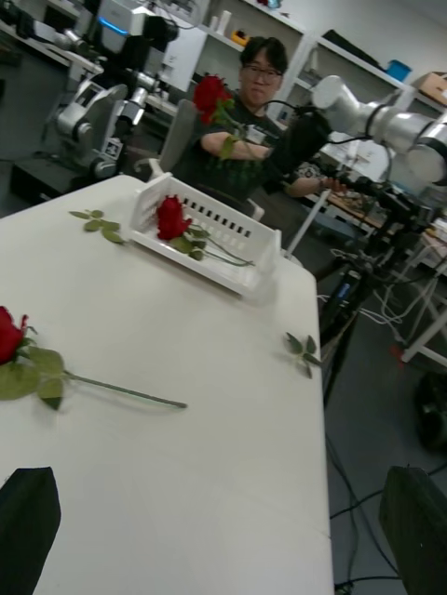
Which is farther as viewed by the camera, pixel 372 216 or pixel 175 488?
pixel 372 216

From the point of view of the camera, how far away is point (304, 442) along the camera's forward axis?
597 mm

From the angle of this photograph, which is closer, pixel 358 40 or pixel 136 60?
pixel 136 60

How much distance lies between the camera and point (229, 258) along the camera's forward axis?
1.02m

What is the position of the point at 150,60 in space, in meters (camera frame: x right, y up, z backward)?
(-0.389, 1.301, -1.981)

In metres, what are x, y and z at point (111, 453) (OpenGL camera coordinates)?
(-0.133, -0.188, -0.438)

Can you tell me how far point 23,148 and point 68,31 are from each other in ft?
3.36

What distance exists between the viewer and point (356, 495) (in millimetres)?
1533

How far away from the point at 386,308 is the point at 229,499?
335.6cm

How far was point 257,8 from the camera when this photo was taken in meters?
4.61

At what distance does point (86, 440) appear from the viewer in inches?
17.21

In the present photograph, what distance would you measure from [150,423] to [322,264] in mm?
3385

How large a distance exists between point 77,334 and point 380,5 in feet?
18.36

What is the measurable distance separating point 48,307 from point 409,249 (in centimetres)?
111.6

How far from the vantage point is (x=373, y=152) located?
281.7cm

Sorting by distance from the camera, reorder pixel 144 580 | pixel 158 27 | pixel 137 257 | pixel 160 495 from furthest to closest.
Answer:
1. pixel 158 27
2. pixel 137 257
3. pixel 160 495
4. pixel 144 580

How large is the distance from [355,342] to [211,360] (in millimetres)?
2248

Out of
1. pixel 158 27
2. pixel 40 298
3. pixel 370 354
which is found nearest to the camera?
pixel 40 298

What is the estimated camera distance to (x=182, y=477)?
453 millimetres

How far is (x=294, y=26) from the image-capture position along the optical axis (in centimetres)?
459.2

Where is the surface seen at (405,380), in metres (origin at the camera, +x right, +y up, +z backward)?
(1.275, -0.577, -2.515)

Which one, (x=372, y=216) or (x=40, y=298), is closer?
(x=40, y=298)

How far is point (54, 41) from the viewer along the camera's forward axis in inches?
77.17
